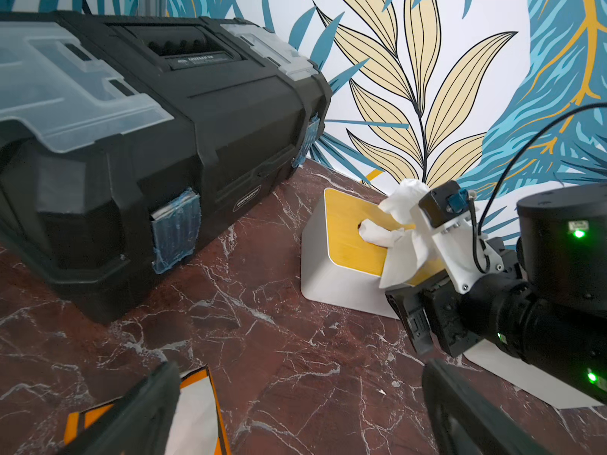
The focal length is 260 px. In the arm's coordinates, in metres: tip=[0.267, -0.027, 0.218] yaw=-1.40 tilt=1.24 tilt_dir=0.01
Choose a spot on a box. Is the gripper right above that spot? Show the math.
Box: pixel (343, 240)
Going straight down, the gripper lands at: (224, 419)
Error right in the picture ≈ 0.113 m
Error up in the picture ≈ 0.178 m
Picture right, in the arm's axes = (cos(yaw), sin(yaw)) = (cos(-1.40), sin(-1.40)) = (0.170, -0.985)
Picture up, in the arm's axes = (-sin(yaw), cos(yaw)) = (0.985, 0.170)
Move = error right × picture right + error up × picture up = 0.113 × (0.170, -0.985) + 0.178 × (0.985, 0.170) = (0.195, -0.081) m
Goal = tip + move = (0.267, -0.027) + (0.195, -0.081) = (0.462, -0.108) m
Length of the move = √(0.195² + (-0.081)²) = 0.211 m
Lined up (within 0.02 m)? 0.211 ≥ 0.02, so no
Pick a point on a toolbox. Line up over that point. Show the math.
Toolbox: pixel (133, 138)
Going straight down, the gripper lands at: (224, 419)
Error right in the picture ≈ -0.107 m
Error up in the picture ≈ 0.132 m
Picture right, in the arm's axes = (cos(yaw), sin(yaw)) = (cos(-1.40), sin(-1.40)) = (0.170, -0.985)
Picture up, in the arm's axes = (-sin(yaw), cos(yaw)) = (0.985, 0.170)
Move = error right × picture right + error up × picture up = -0.107 × (0.170, -0.985) + 0.132 × (0.985, 0.170) = (0.112, 0.128) m
Goal = tip + move = (0.267, -0.027) + (0.112, 0.128) = (0.379, 0.101) m
Length of the move = √(0.112² + 0.128²) = 0.170 m
Lined up before the move (within 0.02 m)? 0.170 ≥ 0.02, so no
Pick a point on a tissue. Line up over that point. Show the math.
Tissue: pixel (402, 204)
Going straight down, the gripper lands at: (224, 419)
Error right in the picture ≈ 0.154 m
Error up in the picture ≈ 0.194 m
Picture right, in the arm's axes = (cos(yaw), sin(yaw)) = (cos(-1.40), sin(-1.40)) = (0.170, -0.985)
Picture up, in the arm's axes = (-sin(yaw), cos(yaw)) = (0.985, 0.170)
Move = error right × picture right + error up × picture up = 0.154 × (0.170, -0.985) + 0.194 × (0.985, 0.170) = (0.217, -0.119) m
Goal = tip + move = (0.267, -0.027) + (0.217, -0.119) = (0.484, -0.146) m
Length of the move = √(0.217² + (-0.119)²) = 0.247 m
Lined up before the move (within 0.02 m)? 0.247 ≥ 0.02, so no
